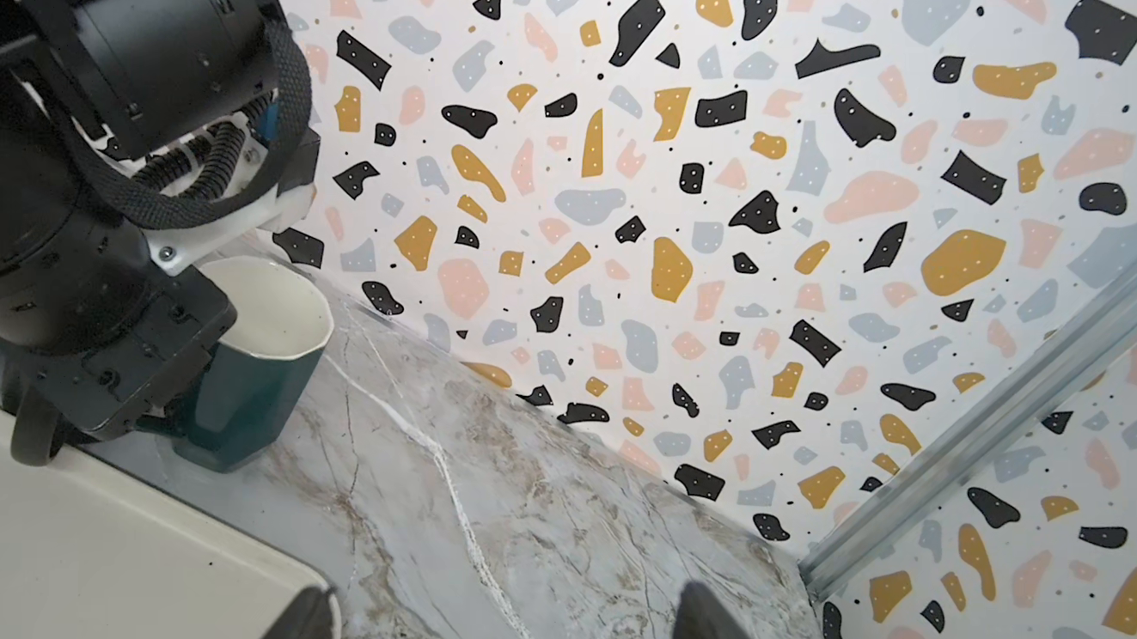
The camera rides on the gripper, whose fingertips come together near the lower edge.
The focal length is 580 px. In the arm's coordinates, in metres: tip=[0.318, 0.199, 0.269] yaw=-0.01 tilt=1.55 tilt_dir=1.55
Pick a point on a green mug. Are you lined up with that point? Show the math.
Green mug: at (234, 411)
Spot straight below the gripper: below the picture
Gap right in the picture ≈ -0.077 m
Gap up in the picture ≈ 0.207 m
Picture right, in the arm's axes = (cos(yaw), sin(yaw)) = (cos(-0.01), sin(-0.01)) = (1.000, -0.010)
Picture up, in the arm's axes = (-sin(yaw), cos(yaw)) = (0.010, 1.000)
Move = gap right * picture right + gap up * picture up = -0.077 * (1.000, -0.010) + 0.207 * (0.010, 1.000) = (-0.075, 0.208) m
New position = tip + move = (0.318, 0.199) + (-0.075, 0.208) = (0.243, 0.407) m
Distance to move = sqrt((-0.075)^2 + 0.208^2) = 0.221 m
Lined up (within 0.02 m)? 0.221 >= 0.02, so no
